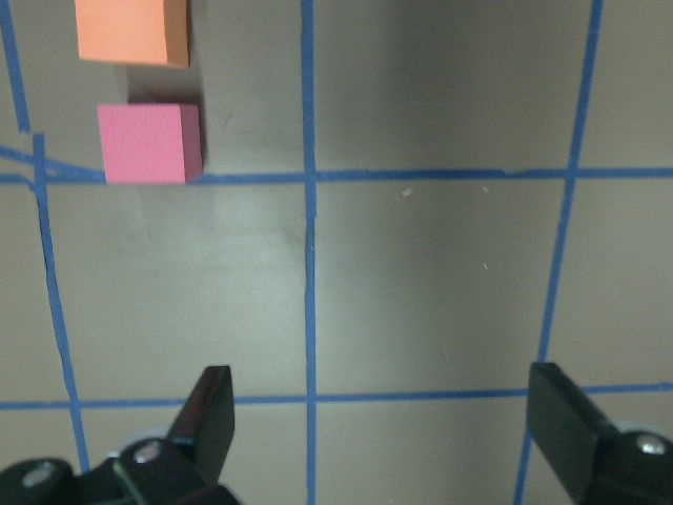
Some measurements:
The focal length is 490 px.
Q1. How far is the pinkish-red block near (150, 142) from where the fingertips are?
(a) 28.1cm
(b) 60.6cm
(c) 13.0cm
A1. (a)

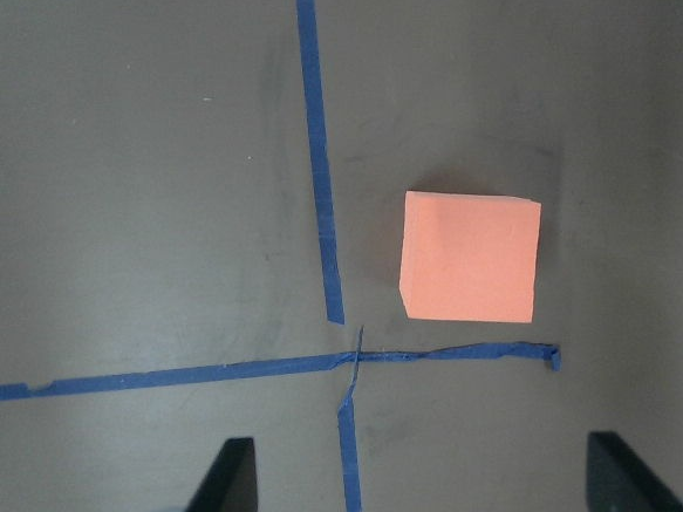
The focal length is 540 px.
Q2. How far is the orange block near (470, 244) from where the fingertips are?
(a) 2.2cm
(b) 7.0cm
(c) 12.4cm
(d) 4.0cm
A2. (c)

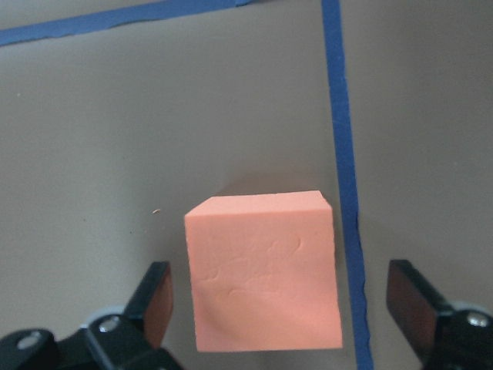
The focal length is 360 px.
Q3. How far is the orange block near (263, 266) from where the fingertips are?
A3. 1.4cm

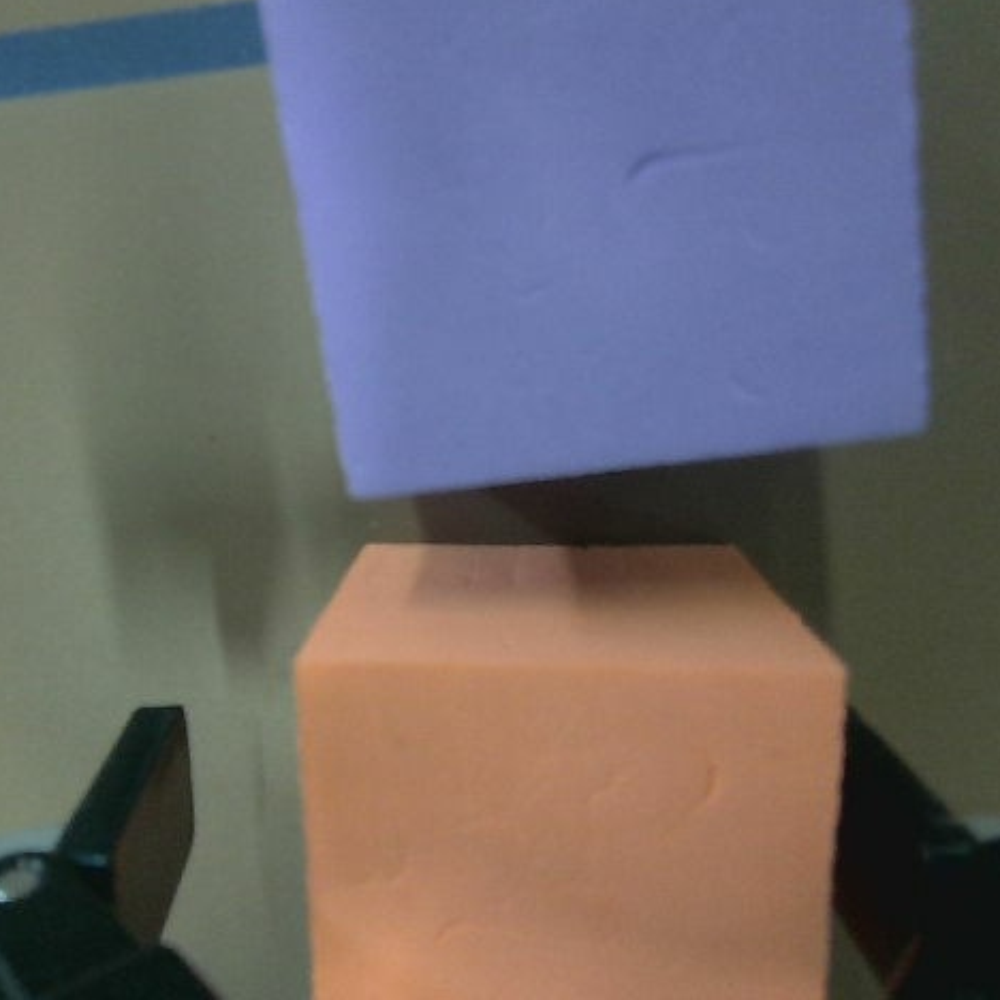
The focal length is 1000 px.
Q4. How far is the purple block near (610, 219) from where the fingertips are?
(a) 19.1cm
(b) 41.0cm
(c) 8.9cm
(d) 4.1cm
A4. (c)

